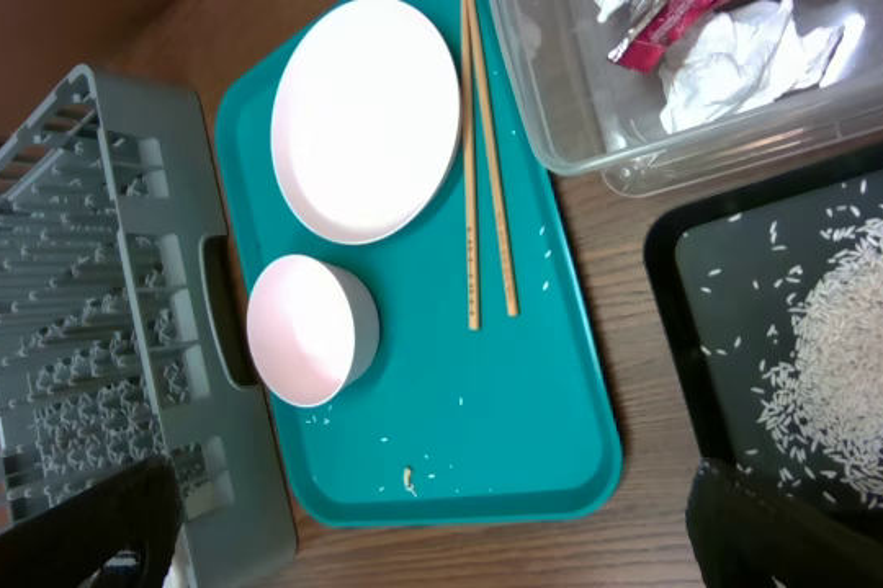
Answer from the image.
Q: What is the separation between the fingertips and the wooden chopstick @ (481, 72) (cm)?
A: 33.4 centimeters
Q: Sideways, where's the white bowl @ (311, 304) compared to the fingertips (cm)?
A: Left: 10.7 centimeters
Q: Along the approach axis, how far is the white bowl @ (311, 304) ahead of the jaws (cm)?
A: 34.2 centimeters
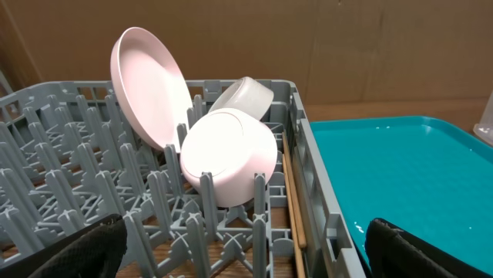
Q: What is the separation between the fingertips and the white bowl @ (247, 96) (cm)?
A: 27.7 centimeters
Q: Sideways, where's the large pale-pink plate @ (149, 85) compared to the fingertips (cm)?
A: Left: 14.6 centimeters
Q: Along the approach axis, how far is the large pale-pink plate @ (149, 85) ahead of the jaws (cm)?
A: 29.9 centimeters
